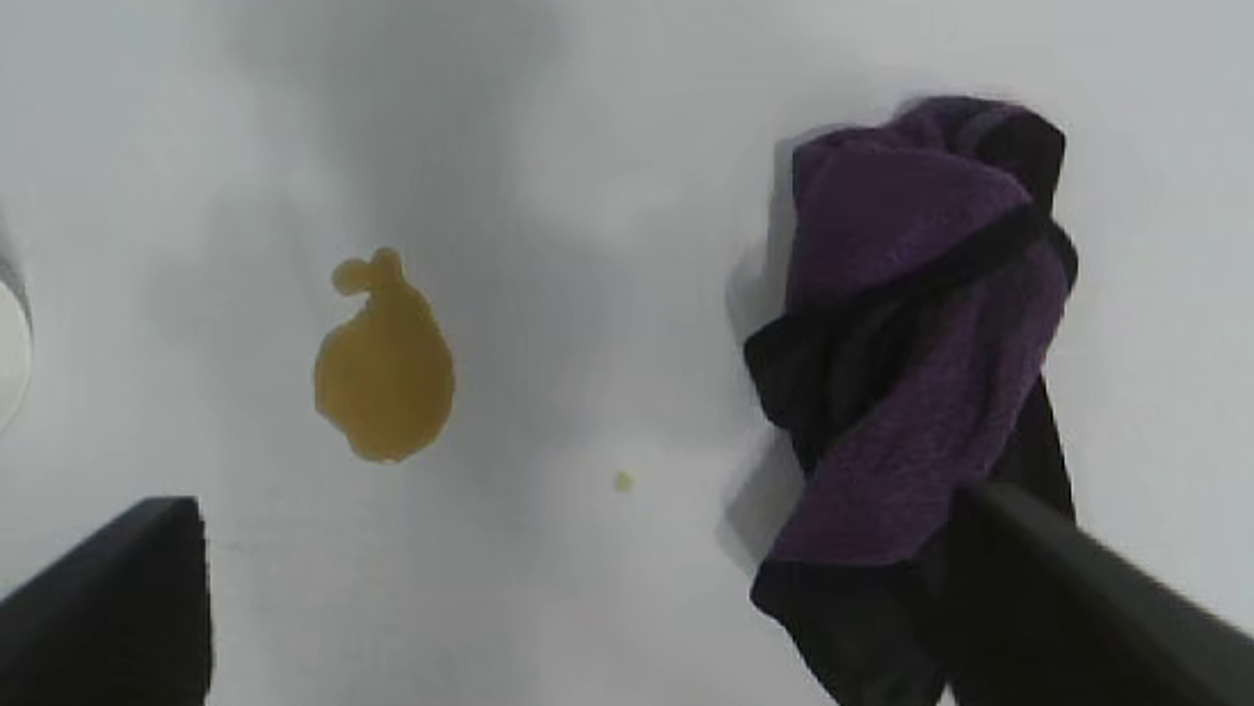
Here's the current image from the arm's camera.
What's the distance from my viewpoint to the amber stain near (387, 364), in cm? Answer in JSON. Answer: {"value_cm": 32.2}
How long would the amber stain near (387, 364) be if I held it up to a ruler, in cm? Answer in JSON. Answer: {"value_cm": 5.8}
